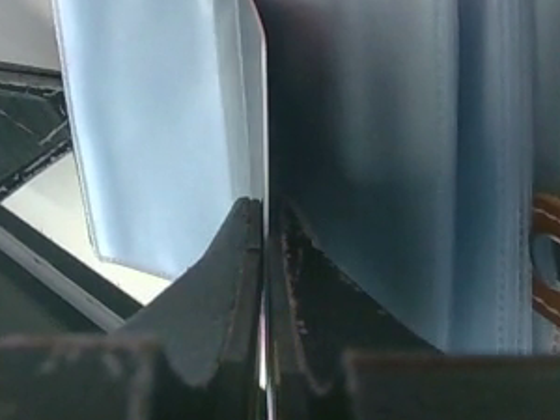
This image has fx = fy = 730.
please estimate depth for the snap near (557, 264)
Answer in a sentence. Measured from the camera, the snap near (557, 264) is 12.2 centimeters away.
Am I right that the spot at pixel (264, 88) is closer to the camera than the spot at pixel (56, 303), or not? yes
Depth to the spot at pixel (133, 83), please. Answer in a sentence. The camera's distance to the spot at pixel (133, 83) comes out to 18.2 centimeters.
